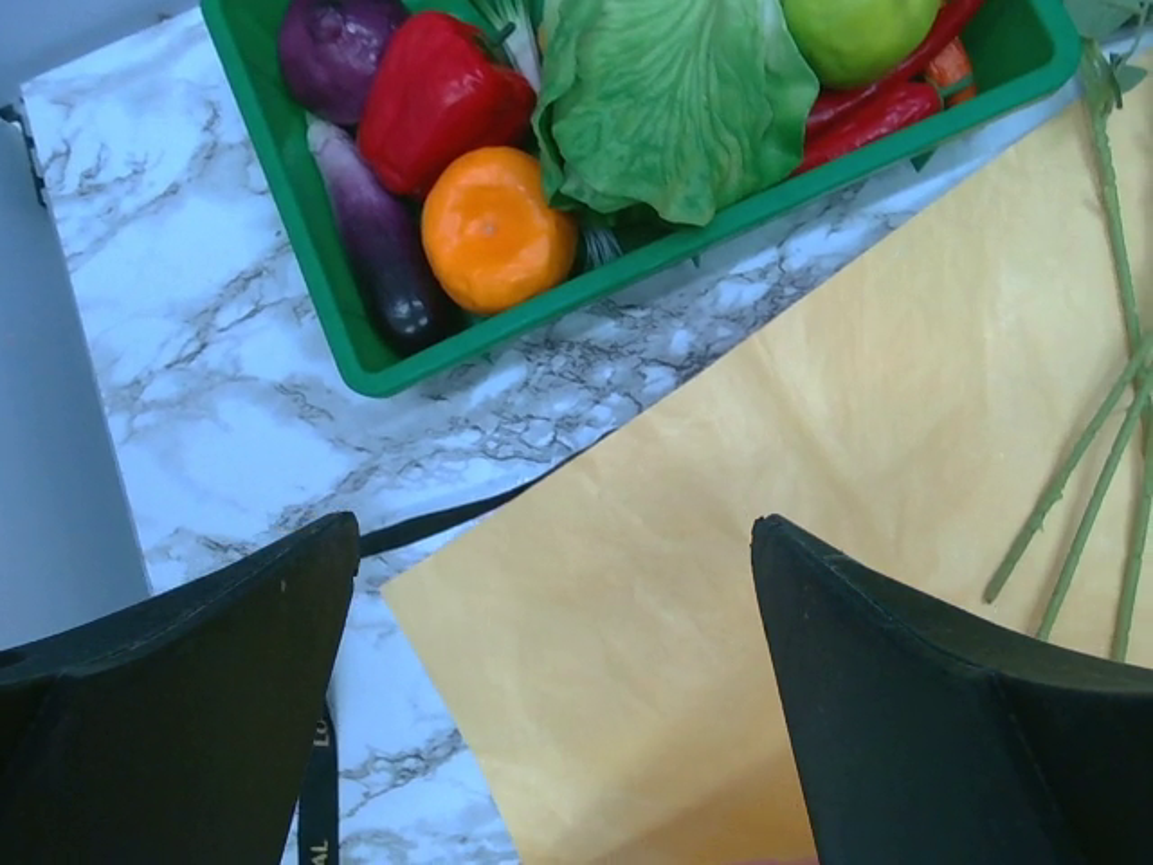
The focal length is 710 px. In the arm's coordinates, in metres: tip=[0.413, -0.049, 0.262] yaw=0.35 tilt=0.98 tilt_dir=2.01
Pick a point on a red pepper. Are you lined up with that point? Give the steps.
Red pepper: at (442, 103)
Going straight down, the gripper lands at: (629, 520)
Gap right in the image ~ -0.083 m
Gap up in the image ~ 0.203 m
Image right, in the arm's axes = (cos(yaw), sin(yaw)) = (cos(0.35), sin(0.35)) = (0.939, 0.343)
Image up, in the arm's axes = (-sin(yaw), cos(yaw)) = (-0.343, 0.939)
Move = gap right * image right + gap up * image up = -0.083 * (0.939, 0.343) + 0.203 * (-0.343, 0.939) = (-0.148, 0.162) m
New position = tip + move = (0.413, -0.049) + (-0.148, 0.162) = (0.265, 0.113) m
Length of the move = sqrt((-0.148)**2 + 0.162**2) = 0.219 m
Lined up (within 0.02 m)? 0.219 >= 0.02, so no
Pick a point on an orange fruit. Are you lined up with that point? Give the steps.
Orange fruit: at (498, 247)
Going straight down, the gripper lands at: (629, 520)
Gap right in the image ~ -0.058 m
Gap up in the image ~ 0.133 m
Image right, in the arm's axes = (cos(yaw), sin(yaw)) = (cos(0.35), sin(0.35)) = (0.939, 0.343)
Image up, in the arm's axes = (-sin(yaw), cos(yaw)) = (-0.343, 0.939)
Move = gap right * image right + gap up * image up = -0.058 * (0.939, 0.343) + 0.133 * (-0.343, 0.939) = (-0.100, 0.105) m
New position = tip + move = (0.413, -0.049) + (-0.100, 0.105) = (0.313, 0.056) m
Length of the move = sqrt((-0.100)**2 + 0.105**2) = 0.145 m
Lined up (within 0.02 m)? 0.145 >= 0.02, so no
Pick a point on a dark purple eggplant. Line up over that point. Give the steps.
Dark purple eggplant: at (409, 307)
Going straight down, the gripper lands at: (629, 520)
Gap right in the image ~ -0.109 m
Gap up in the image ~ 0.110 m
Image right, in the arm's axes = (cos(yaw), sin(yaw)) = (cos(0.35), sin(0.35)) = (0.939, 0.343)
Image up, in the arm's axes = (-sin(yaw), cos(yaw)) = (-0.343, 0.939)
Move = gap right * image right + gap up * image up = -0.109 * (0.939, 0.343) + 0.110 * (-0.343, 0.939) = (-0.140, 0.066) m
New position = tip + move = (0.413, -0.049) + (-0.140, 0.066) = (0.273, 0.017) m
Length of the move = sqrt((-0.140)**2 + 0.066**2) = 0.155 m
Already lined up (within 0.02 m)? 0.155 >= 0.02, so no
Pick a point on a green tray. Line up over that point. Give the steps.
Green tray: at (1022, 44)
Going straight down, the gripper lands at: (629, 520)
Gap right in the image ~ 0.190 m
Gap up in the image ~ 0.219 m
Image right, in the arm's axes = (cos(yaw), sin(yaw)) = (cos(0.35), sin(0.35)) = (0.939, 0.343)
Image up, in the arm's axes = (-sin(yaw), cos(yaw)) = (-0.343, 0.939)
Move = gap right * image right + gap up * image up = 0.190 * (0.939, 0.343) + 0.219 * (-0.343, 0.939) = (0.103, 0.271) m
New position = tip + move = (0.413, -0.049) + (0.103, 0.271) = (0.516, 0.222) m
Length of the move = sqrt(0.103**2 + 0.271**2) = 0.290 m
Already lined up (within 0.02 m)? 0.290 >= 0.02, so no
